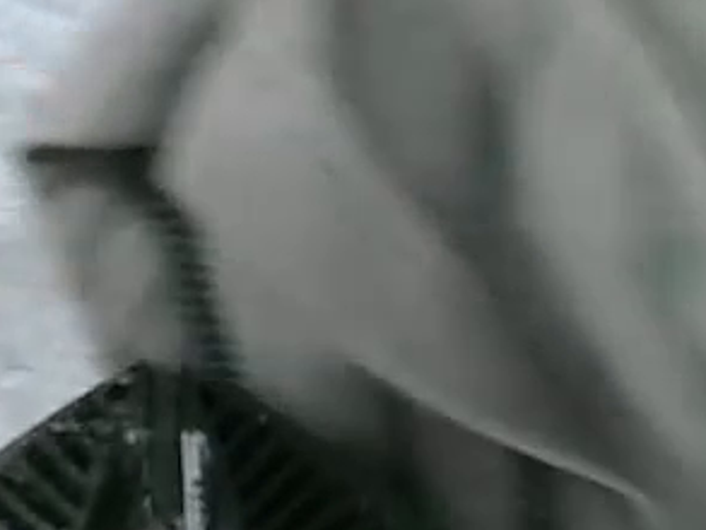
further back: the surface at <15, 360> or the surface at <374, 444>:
the surface at <15, 360>
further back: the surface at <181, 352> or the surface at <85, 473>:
the surface at <181, 352>
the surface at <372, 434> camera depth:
130 mm
